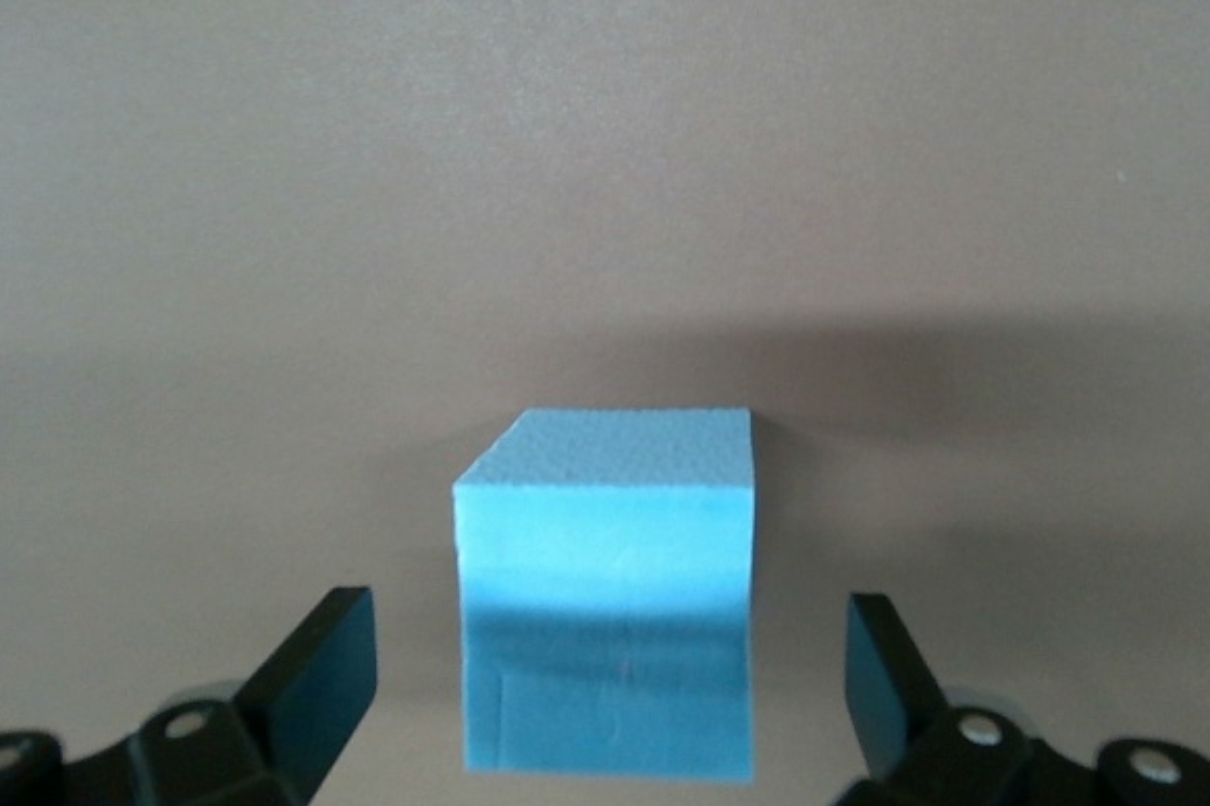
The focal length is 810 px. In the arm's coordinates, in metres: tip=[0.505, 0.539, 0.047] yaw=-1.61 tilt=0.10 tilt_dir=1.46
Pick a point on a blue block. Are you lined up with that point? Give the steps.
Blue block: at (603, 520)
Going straight down, the gripper lands at: (617, 609)
Error right in the image ≈ 0.000 m
Error up in the image ≈ 0.024 m
Image right, in the arm's axes = (cos(yaw), sin(yaw)) = (cos(-1.61), sin(-1.61)) = (-0.039, -0.999)
Image up, in the arm's axes = (-sin(yaw), cos(yaw)) = (0.999, -0.039)
Move = error right * image right + error up * image up = 0.000 * (-0.039, -0.999) + 0.024 * (0.999, -0.039) = (0.024, -0.001) m
New position = tip + move = (0.505, 0.539) + (0.024, -0.001) = (0.529, 0.538) m
Distance to move = sqrt(0.024^2 + (-0.001)^2) = 0.024 m
Lined up (within 0.02 m)? 0.024 >= 0.02, so no
